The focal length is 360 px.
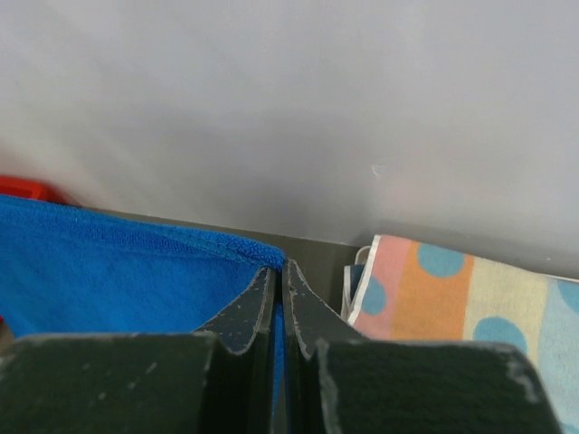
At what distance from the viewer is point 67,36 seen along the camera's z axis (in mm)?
272

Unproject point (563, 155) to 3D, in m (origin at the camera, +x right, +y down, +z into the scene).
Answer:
(0.202, -0.048, 0.258)

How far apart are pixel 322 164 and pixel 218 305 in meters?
0.200

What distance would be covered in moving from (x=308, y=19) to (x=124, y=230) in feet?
0.533

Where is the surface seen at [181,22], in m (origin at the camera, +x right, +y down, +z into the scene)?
(-0.073, -0.133, 0.237)

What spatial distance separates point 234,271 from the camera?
16.2cm

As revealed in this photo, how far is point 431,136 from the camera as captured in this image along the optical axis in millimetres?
273

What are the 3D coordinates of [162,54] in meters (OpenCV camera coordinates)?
(-0.096, -0.125, 0.266)

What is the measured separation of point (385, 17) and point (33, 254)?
0.245 meters

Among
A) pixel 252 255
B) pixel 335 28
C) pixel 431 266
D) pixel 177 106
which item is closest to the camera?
pixel 252 255

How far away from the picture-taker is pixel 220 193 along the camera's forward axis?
43.8 cm

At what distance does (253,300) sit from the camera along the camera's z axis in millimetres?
98

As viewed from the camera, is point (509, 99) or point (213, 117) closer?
point (509, 99)

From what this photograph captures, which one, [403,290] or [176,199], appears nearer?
[403,290]

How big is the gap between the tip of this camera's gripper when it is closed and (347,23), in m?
0.156

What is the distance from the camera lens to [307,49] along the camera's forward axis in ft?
0.762

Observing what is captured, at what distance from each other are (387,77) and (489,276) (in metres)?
0.219

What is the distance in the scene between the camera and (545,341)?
0.989ft

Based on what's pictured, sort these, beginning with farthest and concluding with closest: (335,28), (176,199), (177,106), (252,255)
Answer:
(176,199) > (177,106) > (335,28) > (252,255)

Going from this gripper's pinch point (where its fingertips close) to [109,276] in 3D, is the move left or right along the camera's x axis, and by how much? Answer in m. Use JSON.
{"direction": "left", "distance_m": 0.095}

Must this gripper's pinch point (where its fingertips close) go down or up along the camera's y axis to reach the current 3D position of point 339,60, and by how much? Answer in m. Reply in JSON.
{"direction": "up", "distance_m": 0.126}

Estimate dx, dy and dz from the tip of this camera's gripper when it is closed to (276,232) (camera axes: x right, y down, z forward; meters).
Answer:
(-0.015, -0.002, 0.348)

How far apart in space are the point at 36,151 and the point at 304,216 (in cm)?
35.9

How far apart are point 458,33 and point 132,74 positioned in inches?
9.63

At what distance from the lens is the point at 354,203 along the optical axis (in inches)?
15.17

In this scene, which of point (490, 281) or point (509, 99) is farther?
point (490, 281)

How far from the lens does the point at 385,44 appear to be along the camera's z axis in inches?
8.52
